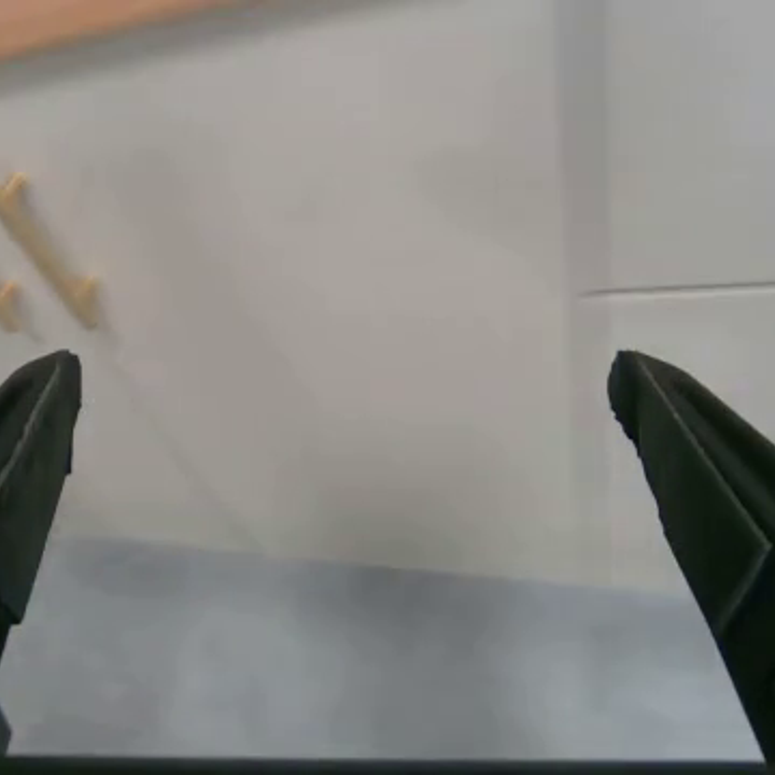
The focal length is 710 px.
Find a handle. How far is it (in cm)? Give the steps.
Pixel: (74, 287)
Edges: (2, 186), (98, 319)
Apparent size = sqrt((98 - 2)**2 + (319 - 186)**2) = 164 px
True size ~ 12.1 cm
Distance from the camera = focal length * true size / apparent size = 710 * 12.1 / 164 = 52.4 cm
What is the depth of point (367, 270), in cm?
44.8
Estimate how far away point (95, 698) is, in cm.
98.2
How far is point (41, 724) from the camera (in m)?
0.985
